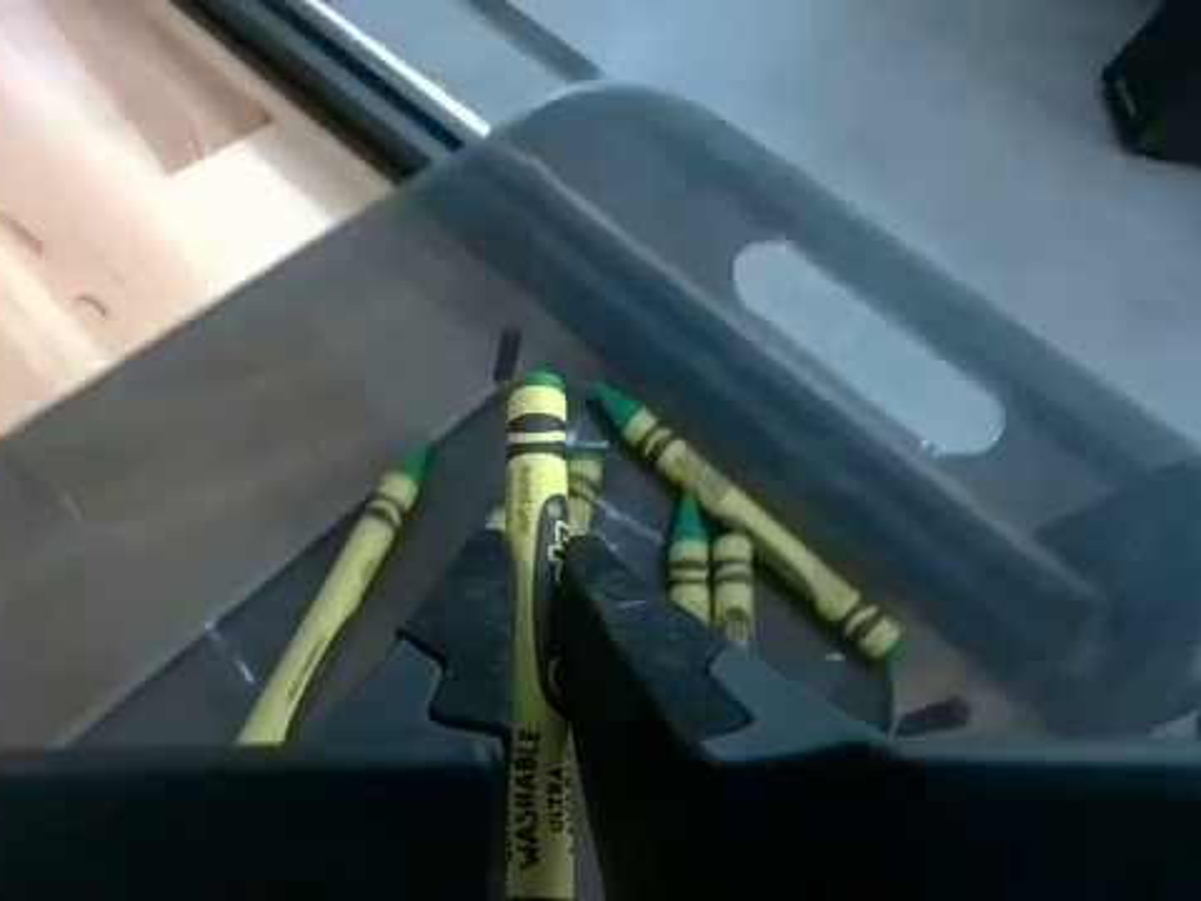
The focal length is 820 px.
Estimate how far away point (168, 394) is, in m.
0.202
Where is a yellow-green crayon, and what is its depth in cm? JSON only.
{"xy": [344, 589], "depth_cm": 17.8}
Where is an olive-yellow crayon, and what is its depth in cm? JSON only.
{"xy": [871, 629], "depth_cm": 18.4}
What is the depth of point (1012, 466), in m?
0.143
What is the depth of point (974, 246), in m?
1.537
